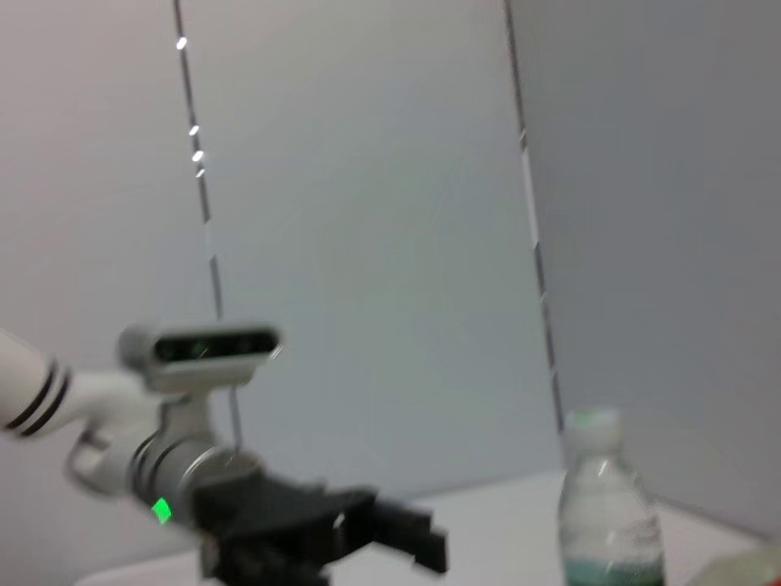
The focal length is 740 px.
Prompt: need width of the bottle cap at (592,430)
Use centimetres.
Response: 3.3 centimetres wide.

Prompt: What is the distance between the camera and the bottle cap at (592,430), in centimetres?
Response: The bottle cap at (592,430) sits about 43.1 centimetres away.

